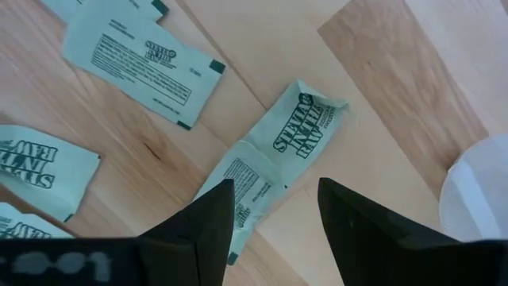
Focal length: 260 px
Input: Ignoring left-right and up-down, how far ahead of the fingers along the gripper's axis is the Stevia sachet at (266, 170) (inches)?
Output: The Stevia sachet at (266, 170) is 0.7 in ahead.
